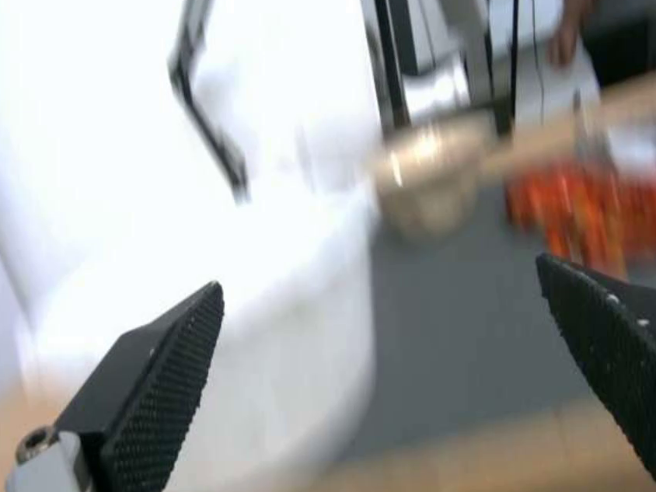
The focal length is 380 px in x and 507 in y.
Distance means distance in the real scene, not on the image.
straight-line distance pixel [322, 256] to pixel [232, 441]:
79mm
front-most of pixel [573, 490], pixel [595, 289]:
pixel [595, 289]
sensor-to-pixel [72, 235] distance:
933mm
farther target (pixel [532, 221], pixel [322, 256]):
pixel [532, 221]
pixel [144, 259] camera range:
334mm
